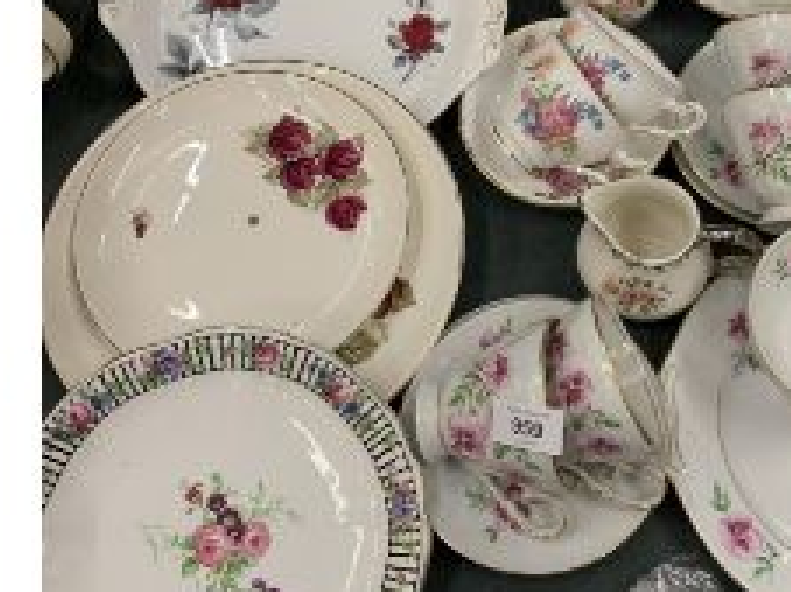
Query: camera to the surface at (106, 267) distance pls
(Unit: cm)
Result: 111.5 cm
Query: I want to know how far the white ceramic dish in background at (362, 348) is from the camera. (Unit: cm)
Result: 109.4 cm
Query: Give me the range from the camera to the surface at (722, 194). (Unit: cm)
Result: 115.8 cm
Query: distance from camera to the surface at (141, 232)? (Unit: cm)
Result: 113.1 cm
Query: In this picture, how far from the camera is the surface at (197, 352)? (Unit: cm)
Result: 104.4 cm
